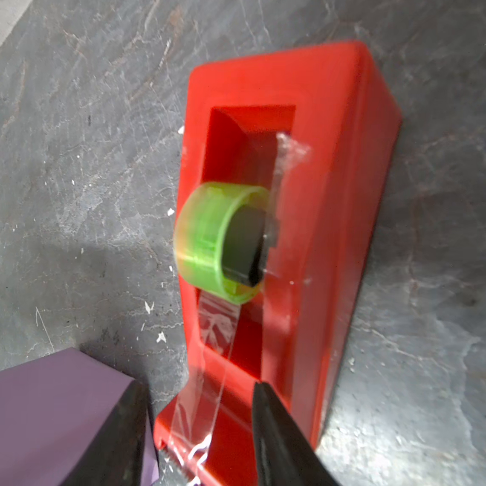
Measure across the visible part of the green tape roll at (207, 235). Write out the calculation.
True span ≈ 3.4 cm
Opposite edges: (214, 293), (223, 183)
Span in the image = √((223 − 214)² + (293 − 183)²) = 110 px
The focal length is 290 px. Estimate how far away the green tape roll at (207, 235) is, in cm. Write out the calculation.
Depth = focal length × true span ÷ span in the image = 290 × 3.4 ÷ 110 = 9.0 cm
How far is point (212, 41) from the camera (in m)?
0.18
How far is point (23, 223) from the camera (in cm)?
40.8
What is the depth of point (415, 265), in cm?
11.5
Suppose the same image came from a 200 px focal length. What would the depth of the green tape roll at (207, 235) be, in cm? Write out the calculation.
Depth = focal length × true span ÷ span in the image = 200 × 3.4 ÷ 110 = 6.2 cm
